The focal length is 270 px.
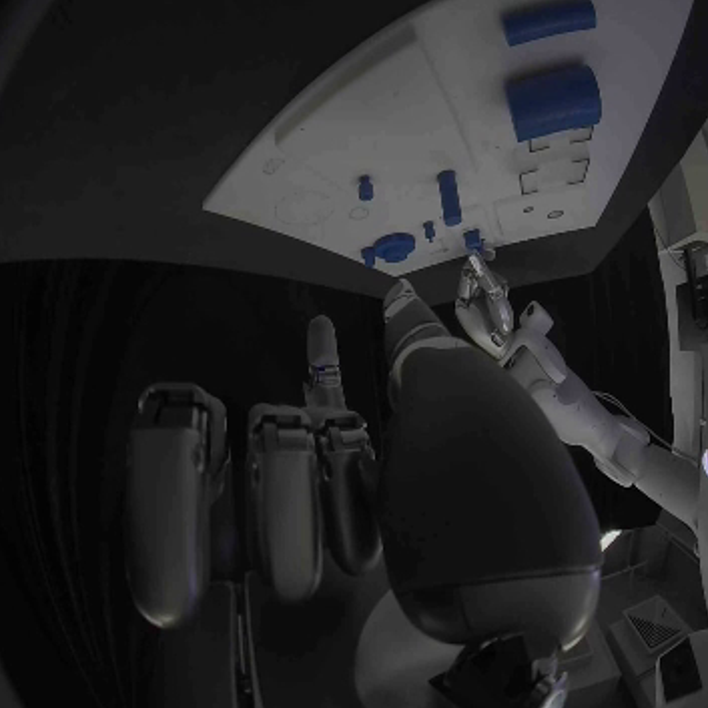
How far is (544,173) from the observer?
189 millimetres

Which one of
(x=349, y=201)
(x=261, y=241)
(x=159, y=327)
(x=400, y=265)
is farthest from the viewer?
(x=159, y=327)

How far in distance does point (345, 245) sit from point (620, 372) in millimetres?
1470

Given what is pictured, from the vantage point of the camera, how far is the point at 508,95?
0.131m

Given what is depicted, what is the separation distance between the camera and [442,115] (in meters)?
0.151

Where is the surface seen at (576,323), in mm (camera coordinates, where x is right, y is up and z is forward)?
(1122, 146, 1075)

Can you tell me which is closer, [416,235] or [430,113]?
[430,113]

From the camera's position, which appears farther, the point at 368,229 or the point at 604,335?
the point at 604,335

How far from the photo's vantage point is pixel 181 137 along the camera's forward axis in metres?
0.157

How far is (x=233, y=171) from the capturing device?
0.200 meters

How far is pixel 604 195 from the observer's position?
226 mm

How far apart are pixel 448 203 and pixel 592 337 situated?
138.7 centimetres

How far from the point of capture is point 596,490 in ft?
3.029

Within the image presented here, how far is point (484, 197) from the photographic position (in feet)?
0.893

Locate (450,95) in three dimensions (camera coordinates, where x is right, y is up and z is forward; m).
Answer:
(0.062, 0.146, 0.149)

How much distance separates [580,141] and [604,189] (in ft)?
0.446

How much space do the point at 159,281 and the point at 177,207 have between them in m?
0.625

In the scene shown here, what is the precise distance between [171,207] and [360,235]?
0.228 m

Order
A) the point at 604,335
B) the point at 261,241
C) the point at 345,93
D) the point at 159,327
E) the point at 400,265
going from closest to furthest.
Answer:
the point at 345,93, the point at 261,241, the point at 400,265, the point at 159,327, the point at 604,335

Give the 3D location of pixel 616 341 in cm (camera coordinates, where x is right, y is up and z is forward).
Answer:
(131.0, 8.0, 95.0)

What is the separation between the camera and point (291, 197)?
25.2 centimetres

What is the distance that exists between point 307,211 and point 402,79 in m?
0.173

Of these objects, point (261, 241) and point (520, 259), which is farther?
point (520, 259)
